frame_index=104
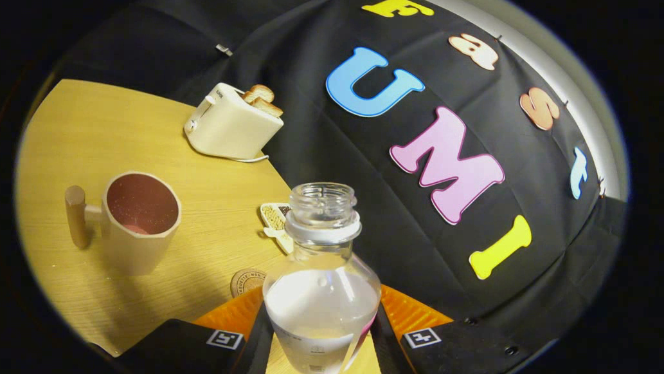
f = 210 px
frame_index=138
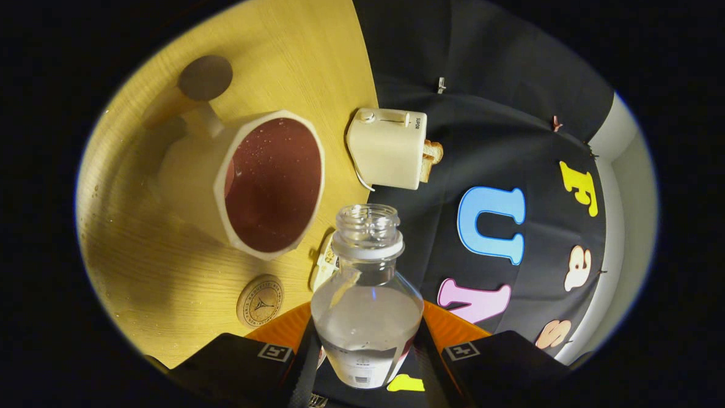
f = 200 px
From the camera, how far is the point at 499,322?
From where the picture was taken, the point at 499,322 is about 47.6 cm away.
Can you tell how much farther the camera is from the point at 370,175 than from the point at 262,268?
The extra depth of the point at 370,175 over the point at 262,268 is 26.8 cm.
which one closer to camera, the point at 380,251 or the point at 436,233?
Between the point at 436,233 and the point at 380,251, the nearer to the camera turns out to be the point at 380,251.
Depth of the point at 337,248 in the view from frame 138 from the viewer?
The point at 337,248 in the view from frame 138 appears at a camera distance of 9.0 cm.
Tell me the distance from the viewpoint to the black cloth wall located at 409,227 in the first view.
The estimated depth of the black cloth wall located at 409,227 in the first view from the camera is 63.9 cm.
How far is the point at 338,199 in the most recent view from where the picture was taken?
Seen from the camera, the point at 338,199 in the most recent view lies at a depth of 43.4 cm.
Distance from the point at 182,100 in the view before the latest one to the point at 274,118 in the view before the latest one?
The real-world distance between the point at 274,118 in the view before the latest one and the point at 182,100 in the view before the latest one is approximately 76.1 cm.
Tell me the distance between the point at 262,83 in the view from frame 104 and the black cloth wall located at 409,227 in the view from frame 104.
The direct distance between the point at 262,83 in the view from frame 104 and the black cloth wall located at 409,227 in the view from frame 104 works out to 85.6 cm.
